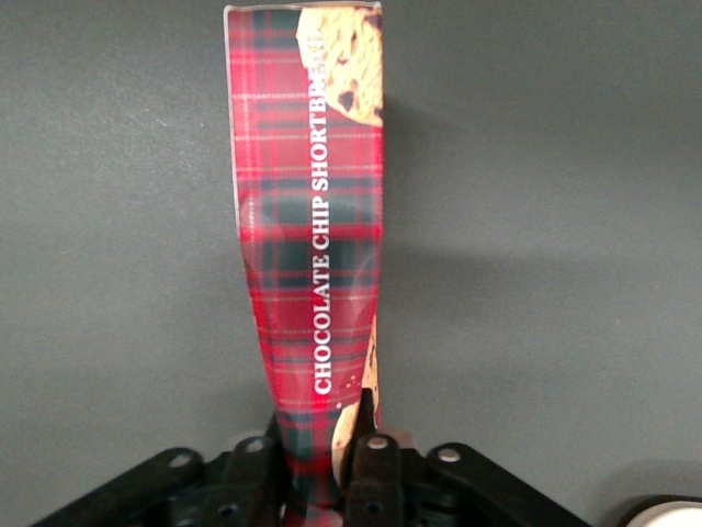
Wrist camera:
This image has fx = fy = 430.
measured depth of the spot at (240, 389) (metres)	0.211
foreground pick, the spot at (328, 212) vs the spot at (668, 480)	spot at (328, 212)
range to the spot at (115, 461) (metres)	0.211
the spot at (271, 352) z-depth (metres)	0.108
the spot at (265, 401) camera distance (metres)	0.214
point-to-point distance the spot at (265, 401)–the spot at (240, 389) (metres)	0.014
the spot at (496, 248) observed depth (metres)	0.211
